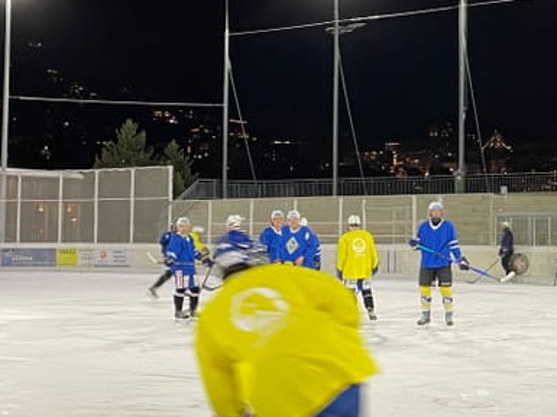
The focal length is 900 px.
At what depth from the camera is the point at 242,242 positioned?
406 cm

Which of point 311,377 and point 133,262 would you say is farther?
point 133,262

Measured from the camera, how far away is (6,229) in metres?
34.2

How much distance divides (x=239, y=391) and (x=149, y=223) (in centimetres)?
2847

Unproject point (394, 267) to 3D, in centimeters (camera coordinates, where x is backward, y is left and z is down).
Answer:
(-2641, -342, 173)

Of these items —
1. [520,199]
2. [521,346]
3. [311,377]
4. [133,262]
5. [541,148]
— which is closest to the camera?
[311,377]

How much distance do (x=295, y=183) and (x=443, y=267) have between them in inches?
680

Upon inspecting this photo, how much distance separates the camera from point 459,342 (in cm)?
1095

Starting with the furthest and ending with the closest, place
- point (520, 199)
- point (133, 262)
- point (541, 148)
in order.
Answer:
1. point (541, 148)
2. point (133, 262)
3. point (520, 199)

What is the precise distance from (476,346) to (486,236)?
14528 millimetres

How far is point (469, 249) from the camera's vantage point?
24800 mm

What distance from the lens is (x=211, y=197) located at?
3194cm

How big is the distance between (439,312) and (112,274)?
643 inches

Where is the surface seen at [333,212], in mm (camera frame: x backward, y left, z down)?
(-27474, -1705, 109)

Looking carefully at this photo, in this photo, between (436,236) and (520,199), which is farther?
(520,199)

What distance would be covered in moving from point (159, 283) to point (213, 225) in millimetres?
13801

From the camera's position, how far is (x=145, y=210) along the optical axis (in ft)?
105

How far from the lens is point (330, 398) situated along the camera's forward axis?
338 cm

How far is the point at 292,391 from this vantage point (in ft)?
11.0

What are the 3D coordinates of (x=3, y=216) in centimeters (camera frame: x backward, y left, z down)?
(-3234, 914, 23)

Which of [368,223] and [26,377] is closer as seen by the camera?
[26,377]

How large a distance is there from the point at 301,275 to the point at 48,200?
31.9 m

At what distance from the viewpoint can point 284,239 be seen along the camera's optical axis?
515 inches
